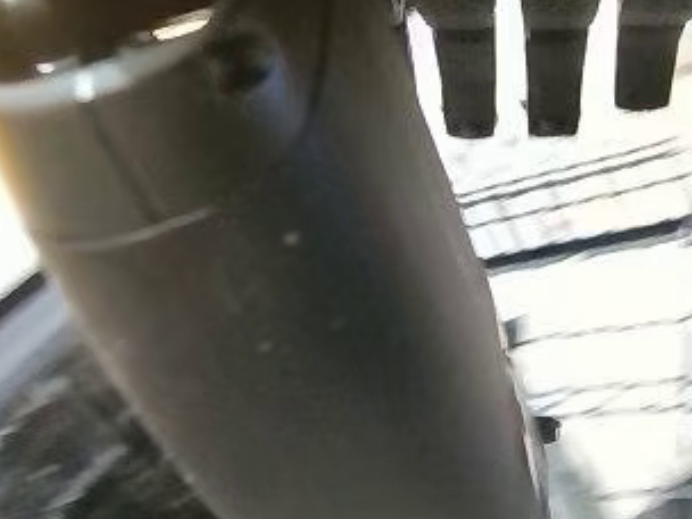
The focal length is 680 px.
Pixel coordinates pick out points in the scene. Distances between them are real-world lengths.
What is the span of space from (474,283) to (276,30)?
3.9 cm

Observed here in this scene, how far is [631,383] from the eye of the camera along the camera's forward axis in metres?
0.52

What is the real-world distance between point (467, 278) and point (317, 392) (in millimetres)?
20

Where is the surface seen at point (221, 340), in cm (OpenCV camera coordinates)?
(-1.1, 0.7, 6.7)

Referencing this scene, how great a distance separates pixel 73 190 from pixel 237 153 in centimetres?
1.4

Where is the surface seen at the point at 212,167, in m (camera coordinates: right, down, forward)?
(-0.010, -0.007, 0.057)

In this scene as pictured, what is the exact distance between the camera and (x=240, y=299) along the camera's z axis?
64mm

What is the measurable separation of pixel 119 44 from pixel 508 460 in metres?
0.07

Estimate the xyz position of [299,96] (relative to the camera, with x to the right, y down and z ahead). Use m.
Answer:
(-0.004, -0.013, 0.056)

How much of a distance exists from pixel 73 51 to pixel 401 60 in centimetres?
2.6

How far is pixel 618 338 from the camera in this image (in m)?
0.51

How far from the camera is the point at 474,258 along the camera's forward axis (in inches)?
3.23

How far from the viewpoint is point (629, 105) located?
5.27 inches

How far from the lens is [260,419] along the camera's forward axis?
7.4 centimetres

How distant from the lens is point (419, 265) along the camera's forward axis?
0.07 meters

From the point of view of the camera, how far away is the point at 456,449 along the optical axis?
0.08 metres

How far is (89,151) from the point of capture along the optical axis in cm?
5.7
